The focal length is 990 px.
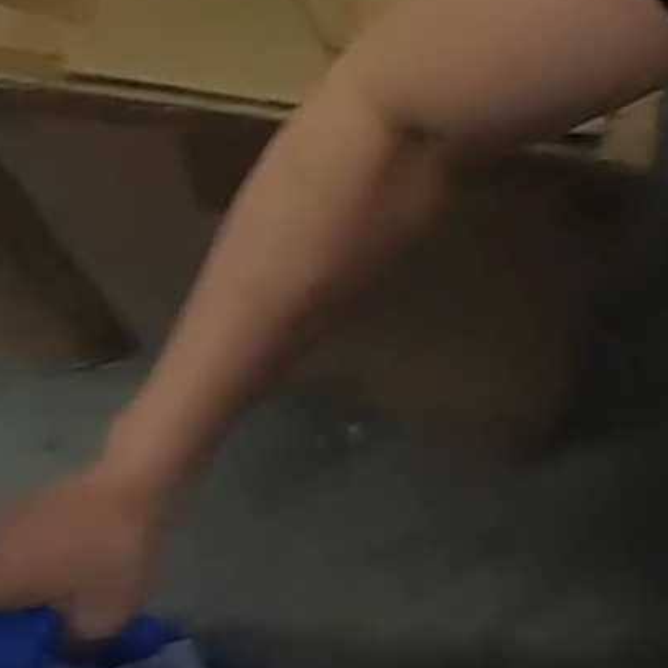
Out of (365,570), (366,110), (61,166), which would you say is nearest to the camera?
(366,110)

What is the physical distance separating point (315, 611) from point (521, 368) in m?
0.29

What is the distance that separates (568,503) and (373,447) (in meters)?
0.18

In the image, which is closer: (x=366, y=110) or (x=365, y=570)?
(x=366, y=110)

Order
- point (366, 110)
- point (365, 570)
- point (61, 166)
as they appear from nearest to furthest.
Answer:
point (366, 110), point (61, 166), point (365, 570)

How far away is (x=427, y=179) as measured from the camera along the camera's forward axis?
404 mm

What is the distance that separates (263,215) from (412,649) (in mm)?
607

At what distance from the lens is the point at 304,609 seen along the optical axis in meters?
0.88

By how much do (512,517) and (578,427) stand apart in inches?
3.98

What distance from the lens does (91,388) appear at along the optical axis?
1032 mm

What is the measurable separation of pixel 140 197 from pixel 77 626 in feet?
0.83

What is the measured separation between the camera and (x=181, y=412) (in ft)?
1.44

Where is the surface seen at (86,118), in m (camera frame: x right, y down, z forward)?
(-0.135, -0.118, 0.570)

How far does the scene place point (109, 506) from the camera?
0.46m

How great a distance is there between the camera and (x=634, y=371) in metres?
0.81

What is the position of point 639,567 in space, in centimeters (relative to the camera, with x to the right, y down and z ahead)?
(27.6, 21.1, 86.8)

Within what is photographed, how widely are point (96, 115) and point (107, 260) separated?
0.375 ft

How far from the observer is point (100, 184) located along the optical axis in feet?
1.97

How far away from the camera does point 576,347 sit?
0.80m

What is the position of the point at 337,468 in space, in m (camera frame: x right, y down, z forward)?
(0.004, 0.116, 0.855)

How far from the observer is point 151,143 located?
0.58 metres
